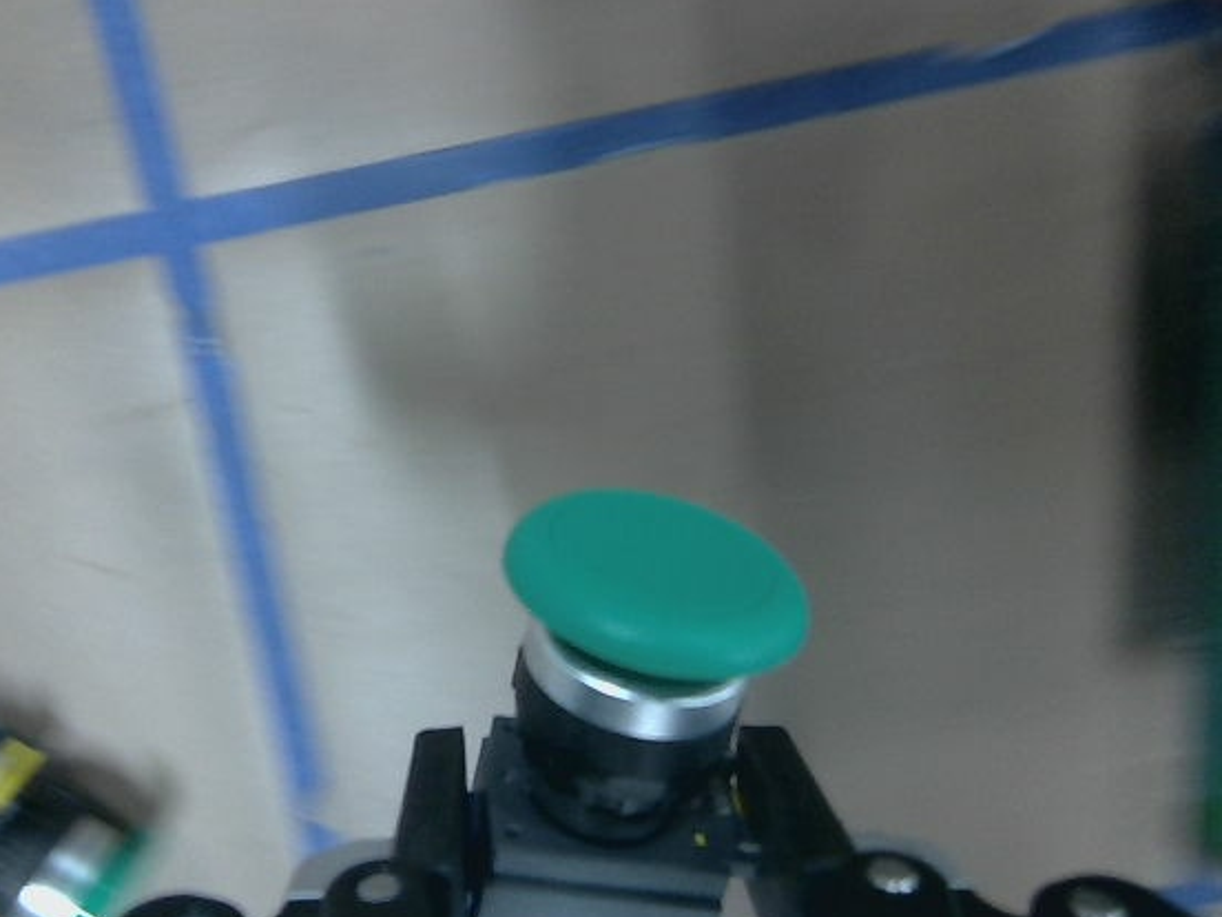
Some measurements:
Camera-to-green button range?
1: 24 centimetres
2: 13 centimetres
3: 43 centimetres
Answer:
2
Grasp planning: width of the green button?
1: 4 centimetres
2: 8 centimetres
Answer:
1
